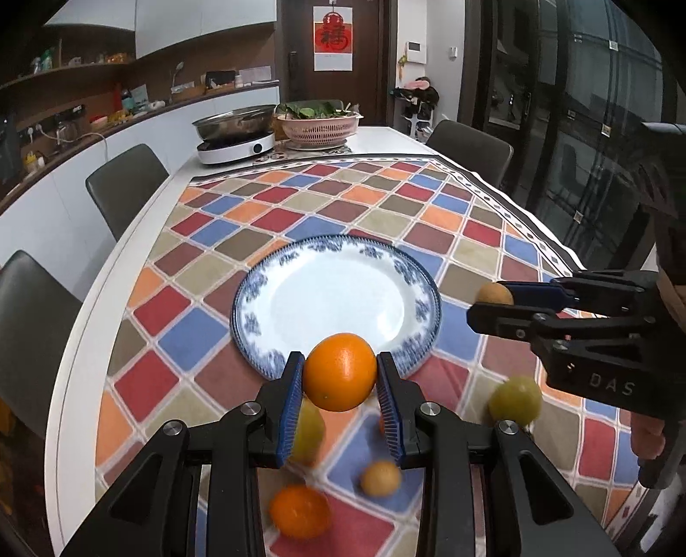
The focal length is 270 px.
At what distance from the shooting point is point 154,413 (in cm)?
17.7

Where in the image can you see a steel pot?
(235,124)

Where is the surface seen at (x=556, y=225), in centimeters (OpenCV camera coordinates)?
(116.7, -30.7, 109.0)

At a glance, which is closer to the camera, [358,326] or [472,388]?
[472,388]

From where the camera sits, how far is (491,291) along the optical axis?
0.145 meters

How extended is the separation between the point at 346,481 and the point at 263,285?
0.708 ft

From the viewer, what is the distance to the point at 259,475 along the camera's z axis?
15.2 centimetres

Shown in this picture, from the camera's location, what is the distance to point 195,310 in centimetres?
27.2

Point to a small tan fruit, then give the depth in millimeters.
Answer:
[381,478], 137 millimeters

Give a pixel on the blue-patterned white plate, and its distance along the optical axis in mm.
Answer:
(256,284), 289 mm

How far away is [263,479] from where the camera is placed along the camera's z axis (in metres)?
0.149

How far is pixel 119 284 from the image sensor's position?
30.4cm

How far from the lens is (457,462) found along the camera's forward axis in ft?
0.168

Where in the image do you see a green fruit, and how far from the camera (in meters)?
(516, 400), 0.157 meters

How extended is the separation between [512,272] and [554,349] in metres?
0.294

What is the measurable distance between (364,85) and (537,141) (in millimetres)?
1533

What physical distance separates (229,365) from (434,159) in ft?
2.442

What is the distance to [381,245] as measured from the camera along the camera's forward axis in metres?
0.337

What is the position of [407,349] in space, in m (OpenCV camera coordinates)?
(0.058, 0.063, 0.228)

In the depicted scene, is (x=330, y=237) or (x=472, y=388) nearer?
(x=472, y=388)

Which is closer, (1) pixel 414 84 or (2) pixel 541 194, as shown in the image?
(2) pixel 541 194
